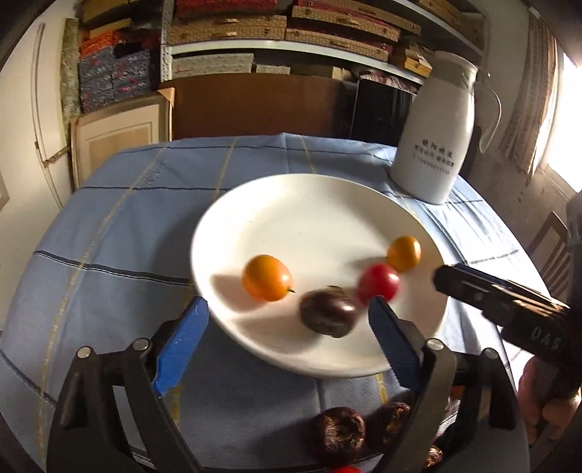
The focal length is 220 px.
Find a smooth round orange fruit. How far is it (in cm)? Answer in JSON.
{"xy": [267, 279], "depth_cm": 16.3}
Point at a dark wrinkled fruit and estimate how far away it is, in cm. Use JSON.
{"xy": [328, 311], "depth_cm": 14.0}
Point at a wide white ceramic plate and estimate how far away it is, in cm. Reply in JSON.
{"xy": [328, 227], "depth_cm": 26.6}
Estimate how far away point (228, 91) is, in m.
0.84
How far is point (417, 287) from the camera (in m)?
0.20
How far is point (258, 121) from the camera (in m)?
0.95
